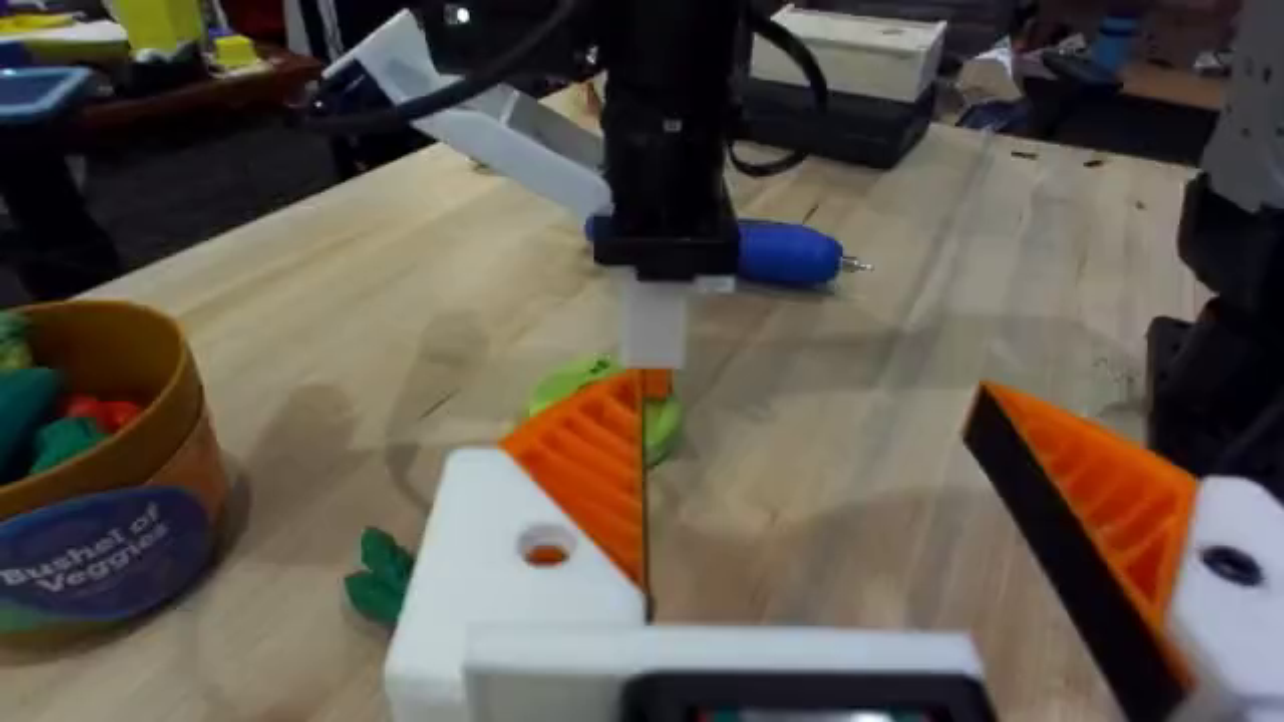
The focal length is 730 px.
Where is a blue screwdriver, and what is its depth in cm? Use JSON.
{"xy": [791, 257], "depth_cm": 54.6}
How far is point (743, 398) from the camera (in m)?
0.46
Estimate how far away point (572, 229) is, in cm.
65.1
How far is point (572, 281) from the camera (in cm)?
57.5
